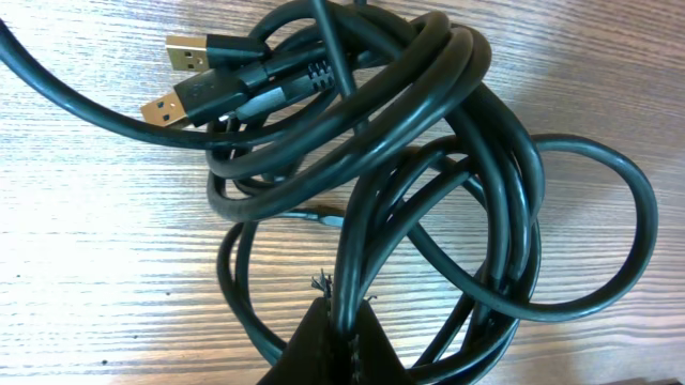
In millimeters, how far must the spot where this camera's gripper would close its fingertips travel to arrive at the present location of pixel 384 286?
156

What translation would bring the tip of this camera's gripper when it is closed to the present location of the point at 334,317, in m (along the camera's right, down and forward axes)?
(-0.001, -0.007, -0.020)

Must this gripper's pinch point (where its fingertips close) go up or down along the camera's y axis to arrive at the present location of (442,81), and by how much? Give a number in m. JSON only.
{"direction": "up", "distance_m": 0.054}

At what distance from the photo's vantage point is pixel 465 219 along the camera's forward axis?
0.236 metres

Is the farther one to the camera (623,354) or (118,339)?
(623,354)

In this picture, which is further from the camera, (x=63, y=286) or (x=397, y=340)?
(x=397, y=340)

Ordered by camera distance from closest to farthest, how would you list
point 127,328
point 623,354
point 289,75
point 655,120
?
point 289,75 < point 127,328 < point 655,120 < point 623,354

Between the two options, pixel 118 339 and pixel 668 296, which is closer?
pixel 118 339

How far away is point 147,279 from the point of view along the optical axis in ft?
0.656

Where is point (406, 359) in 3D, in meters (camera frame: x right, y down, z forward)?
(0.052, 0.138, 0.287)

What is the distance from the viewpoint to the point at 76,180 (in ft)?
0.551

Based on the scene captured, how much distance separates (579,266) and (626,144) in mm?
106

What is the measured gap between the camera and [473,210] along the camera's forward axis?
0.234 metres

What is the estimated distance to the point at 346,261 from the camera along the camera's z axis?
0.077m

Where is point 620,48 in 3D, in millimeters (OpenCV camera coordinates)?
(167, -88, 207)

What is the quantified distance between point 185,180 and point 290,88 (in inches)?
3.90

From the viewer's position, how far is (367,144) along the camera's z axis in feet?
0.208

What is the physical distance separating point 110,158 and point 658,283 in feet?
1.491

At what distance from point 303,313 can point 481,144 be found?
0.630 feet

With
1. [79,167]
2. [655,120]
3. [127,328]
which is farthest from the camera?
[655,120]

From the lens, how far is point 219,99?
109mm

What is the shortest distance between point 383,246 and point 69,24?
0.524 ft

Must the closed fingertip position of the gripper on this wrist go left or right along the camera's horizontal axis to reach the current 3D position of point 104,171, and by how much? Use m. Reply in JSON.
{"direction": "left", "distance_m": 0.116}

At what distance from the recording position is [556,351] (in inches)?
13.22

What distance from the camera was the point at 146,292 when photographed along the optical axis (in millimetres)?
203

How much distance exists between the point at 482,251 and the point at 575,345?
189 mm

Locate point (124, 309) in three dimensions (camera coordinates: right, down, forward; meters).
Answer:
(-0.130, 0.069, 0.205)
